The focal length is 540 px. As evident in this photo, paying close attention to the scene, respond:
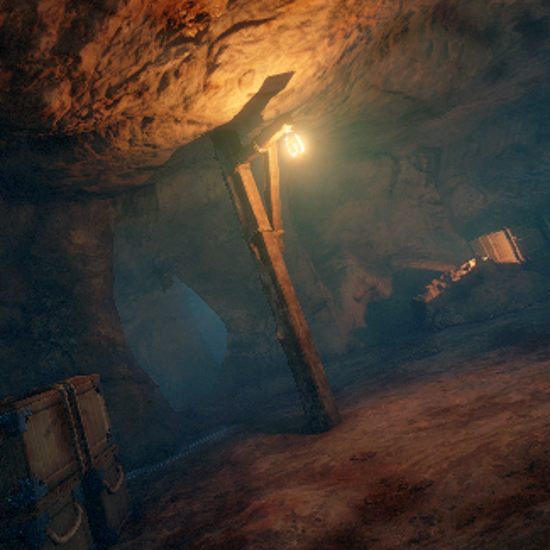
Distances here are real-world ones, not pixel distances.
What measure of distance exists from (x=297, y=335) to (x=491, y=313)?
770cm

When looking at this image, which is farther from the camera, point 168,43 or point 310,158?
point 310,158

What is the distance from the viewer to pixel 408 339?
48.5 ft

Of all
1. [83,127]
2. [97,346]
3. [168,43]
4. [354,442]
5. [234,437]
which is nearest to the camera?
[168,43]

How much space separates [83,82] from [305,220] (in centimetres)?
1150

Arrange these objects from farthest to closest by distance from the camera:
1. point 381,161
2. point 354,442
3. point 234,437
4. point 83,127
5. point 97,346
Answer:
1. point 381,161
2. point 97,346
3. point 234,437
4. point 354,442
5. point 83,127

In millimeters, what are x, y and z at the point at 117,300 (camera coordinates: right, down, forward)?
(-5983, 877, 20184)

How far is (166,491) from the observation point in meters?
7.54

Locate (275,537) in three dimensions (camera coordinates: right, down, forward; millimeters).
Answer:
(-46, 2031, 4761)

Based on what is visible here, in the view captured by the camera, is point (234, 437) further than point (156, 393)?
No

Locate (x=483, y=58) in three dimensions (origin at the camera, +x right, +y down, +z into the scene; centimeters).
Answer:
(391, -416, 1031)

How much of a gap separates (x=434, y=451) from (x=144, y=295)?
17.0 m

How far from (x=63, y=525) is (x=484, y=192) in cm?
1669

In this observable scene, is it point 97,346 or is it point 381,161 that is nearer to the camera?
point 97,346

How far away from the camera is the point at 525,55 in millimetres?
11359

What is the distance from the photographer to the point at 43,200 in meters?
9.84

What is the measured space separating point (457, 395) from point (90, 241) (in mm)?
6916

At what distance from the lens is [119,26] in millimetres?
4817

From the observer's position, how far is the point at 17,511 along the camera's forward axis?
191 inches

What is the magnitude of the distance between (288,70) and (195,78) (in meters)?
1.68

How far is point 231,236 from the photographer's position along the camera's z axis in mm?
14603

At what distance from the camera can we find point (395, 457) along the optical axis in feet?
19.9

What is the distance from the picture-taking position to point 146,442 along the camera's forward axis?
10272mm
